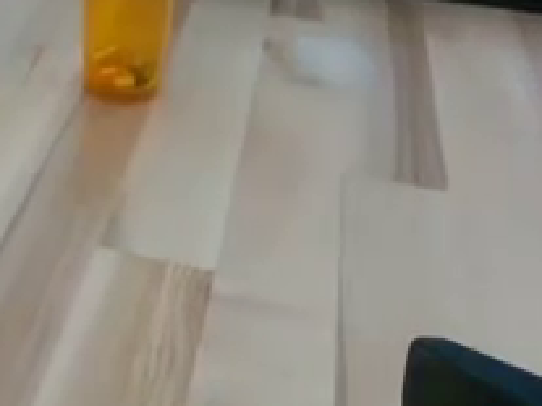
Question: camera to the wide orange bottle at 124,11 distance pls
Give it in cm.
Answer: 37.6 cm.

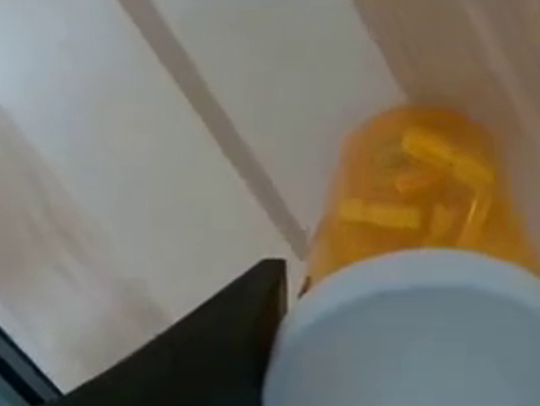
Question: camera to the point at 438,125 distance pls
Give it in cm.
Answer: 12.8 cm.

